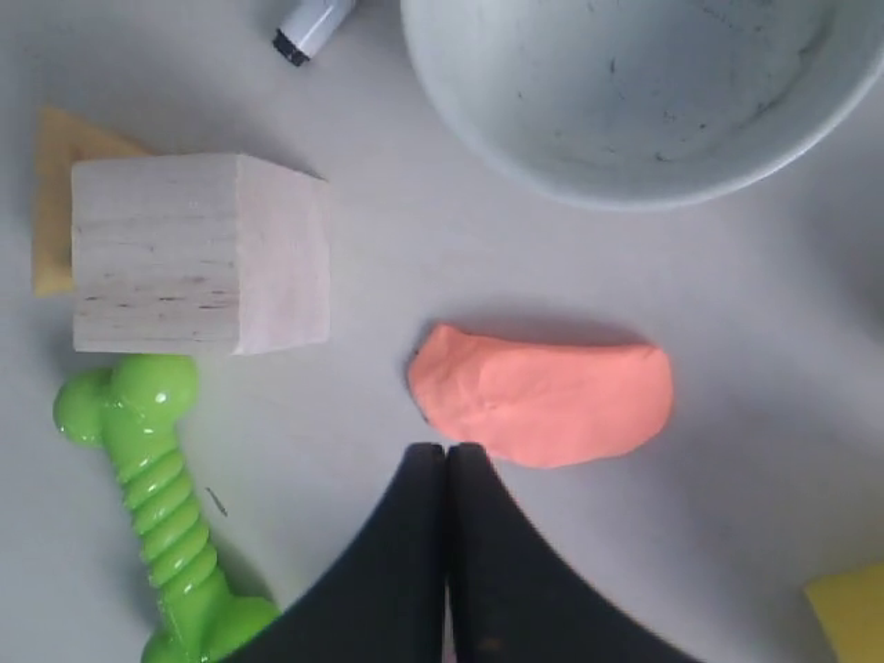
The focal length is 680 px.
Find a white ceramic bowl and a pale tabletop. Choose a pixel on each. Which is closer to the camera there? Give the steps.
White ceramic bowl: pixel (608, 166), depth ≈ 20.9 cm
Pale tabletop: pixel (372, 254), depth ≈ 25.6 cm
Comparison: 20.9 < 25.6
Answer: white ceramic bowl
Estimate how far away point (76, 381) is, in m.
0.269
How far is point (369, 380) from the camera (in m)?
0.258
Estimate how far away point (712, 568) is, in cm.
22.6
